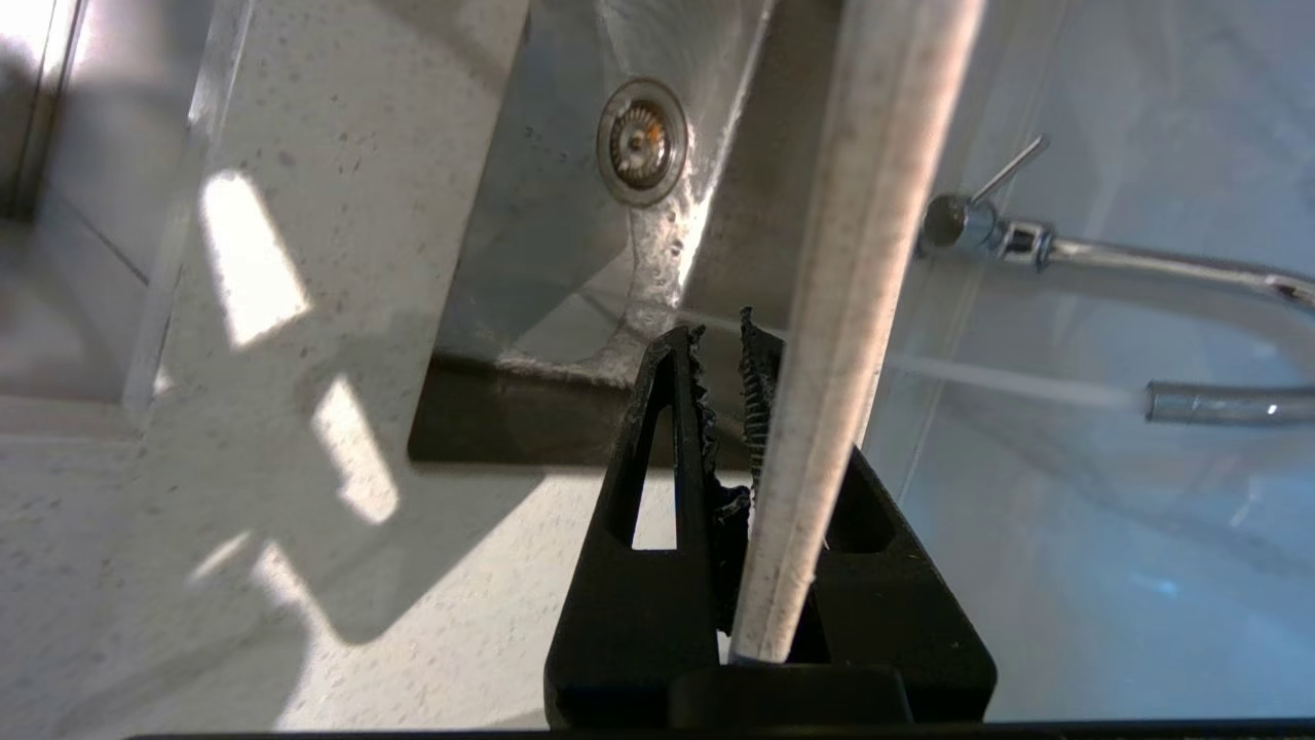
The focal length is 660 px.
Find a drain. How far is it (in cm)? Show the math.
Pixel: (641, 124)
Edges: (641, 78), (641, 206)
Span in the image = 206 - 78 = 128 px
Real span ~ 11.8 cm
Depth = focal length * real span / span in the image = 660 * 11.8 / 128 = 60.8 cm
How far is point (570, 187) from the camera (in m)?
0.600
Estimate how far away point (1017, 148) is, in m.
0.620
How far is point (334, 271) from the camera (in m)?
0.253
